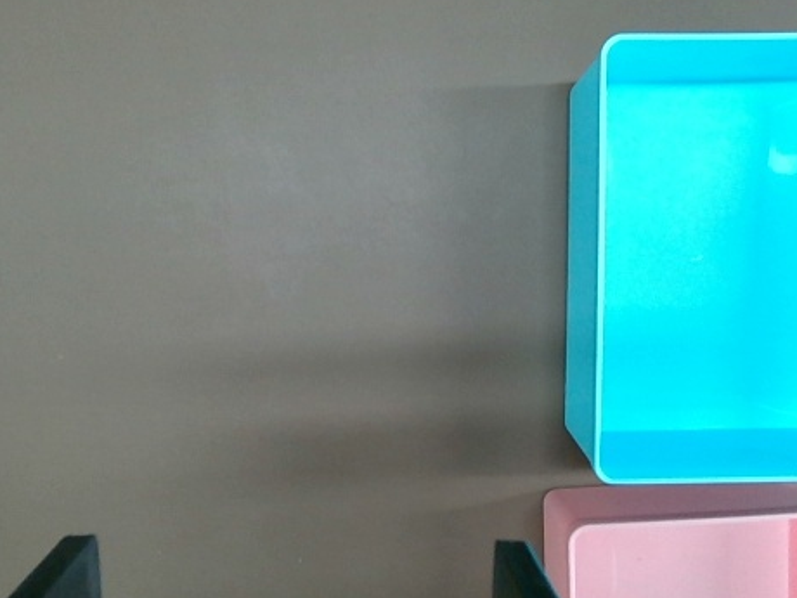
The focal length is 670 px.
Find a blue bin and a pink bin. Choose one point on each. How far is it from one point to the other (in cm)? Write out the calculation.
Blue bin: at (733, 293), depth ~ 57.6 cm
Pink bin: at (756, 574), depth ~ 59.8 cm
Offset in the image plane ~ 25.4 cm
Depth offset = 59.8 - 57.6 = 2.2 cm
Distance = sqrt(offset in the image plane**2 + depth offset**2) = sqrt(25.4**2 + 2.2**2) = 25.5 cm
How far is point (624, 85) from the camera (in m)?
0.557
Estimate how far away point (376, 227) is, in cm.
57.2
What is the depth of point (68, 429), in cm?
59.2
